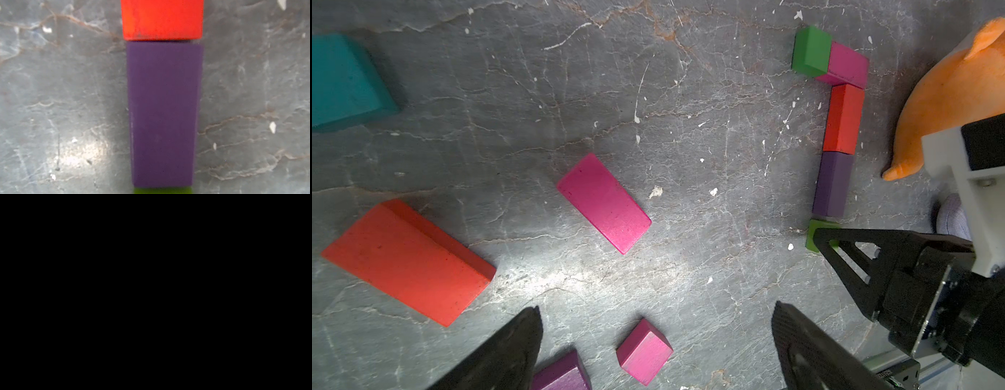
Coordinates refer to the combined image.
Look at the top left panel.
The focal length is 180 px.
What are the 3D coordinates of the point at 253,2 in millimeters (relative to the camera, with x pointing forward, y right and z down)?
(79, 44, -38)

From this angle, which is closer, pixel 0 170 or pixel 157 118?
pixel 157 118

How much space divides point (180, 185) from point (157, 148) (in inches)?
0.83

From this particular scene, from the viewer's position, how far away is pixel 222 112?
9.1 cm

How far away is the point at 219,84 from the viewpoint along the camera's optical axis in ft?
0.287

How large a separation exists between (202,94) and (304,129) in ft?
0.201

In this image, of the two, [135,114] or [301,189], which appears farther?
[301,189]

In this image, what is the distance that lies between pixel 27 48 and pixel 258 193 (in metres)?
0.140

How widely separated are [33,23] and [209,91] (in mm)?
82

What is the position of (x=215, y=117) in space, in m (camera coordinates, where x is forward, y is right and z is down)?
(0.091, 0.031, 0.010)

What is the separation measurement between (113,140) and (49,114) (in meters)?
0.032

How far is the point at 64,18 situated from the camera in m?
0.081

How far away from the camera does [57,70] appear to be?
0.086 metres

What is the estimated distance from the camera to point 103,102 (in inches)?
3.51

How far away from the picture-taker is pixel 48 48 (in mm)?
84

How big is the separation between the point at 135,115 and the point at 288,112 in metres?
0.080

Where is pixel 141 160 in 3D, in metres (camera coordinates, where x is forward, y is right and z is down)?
(0.078, -0.006, 0.026)

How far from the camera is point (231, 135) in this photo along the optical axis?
0.093 metres

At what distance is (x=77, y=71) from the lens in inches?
3.38

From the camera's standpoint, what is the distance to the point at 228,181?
0.100 m
